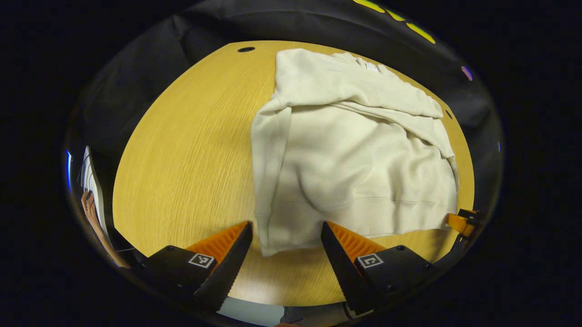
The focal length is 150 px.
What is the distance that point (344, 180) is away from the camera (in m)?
0.147

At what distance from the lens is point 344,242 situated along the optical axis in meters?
0.092

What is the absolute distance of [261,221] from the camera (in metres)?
0.136

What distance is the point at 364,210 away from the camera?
14.4 cm

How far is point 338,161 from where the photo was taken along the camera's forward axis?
154mm

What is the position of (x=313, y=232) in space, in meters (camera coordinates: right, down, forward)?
(0.024, 0.078, 0.137)

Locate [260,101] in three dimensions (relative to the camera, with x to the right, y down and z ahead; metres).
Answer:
(-0.040, -0.100, 0.179)

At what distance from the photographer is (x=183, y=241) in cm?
12.2

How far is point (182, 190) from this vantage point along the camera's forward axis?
0.139 meters

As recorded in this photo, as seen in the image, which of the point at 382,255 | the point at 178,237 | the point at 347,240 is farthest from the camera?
the point at 178,237

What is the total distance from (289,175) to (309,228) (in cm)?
6.7

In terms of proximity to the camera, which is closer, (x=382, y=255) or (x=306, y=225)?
(x=382, y=255)

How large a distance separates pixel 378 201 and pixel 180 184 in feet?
0.797

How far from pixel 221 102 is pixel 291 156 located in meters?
0.137

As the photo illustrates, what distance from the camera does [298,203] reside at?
0.146 metres

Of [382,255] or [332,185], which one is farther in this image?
[332,185]

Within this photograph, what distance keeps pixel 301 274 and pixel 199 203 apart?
6.12 inches

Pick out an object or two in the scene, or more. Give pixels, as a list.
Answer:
- cream sweatshirt (355,154)
- wooden table (191,150)
